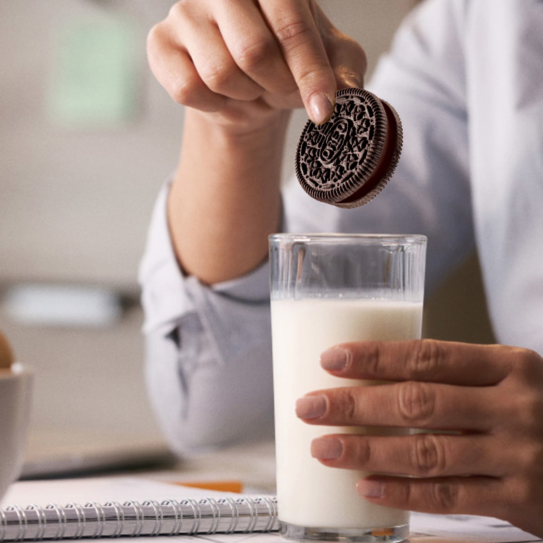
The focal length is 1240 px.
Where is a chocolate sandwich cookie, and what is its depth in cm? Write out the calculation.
Position in the image: (350, 150)
Endpoints: (318, 199), (384, 100)
Size in the image = √((384 - 318)² + (199 - 100)²) = 119 px
Physical size ≈ 4.5 cm
Distance from the camera = focal length · physical size / size in the image = 1240 · 4.5 / 119 = 46.9 cm
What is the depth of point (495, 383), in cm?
46.9
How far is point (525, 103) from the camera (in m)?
0.70
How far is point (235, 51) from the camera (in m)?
0.50
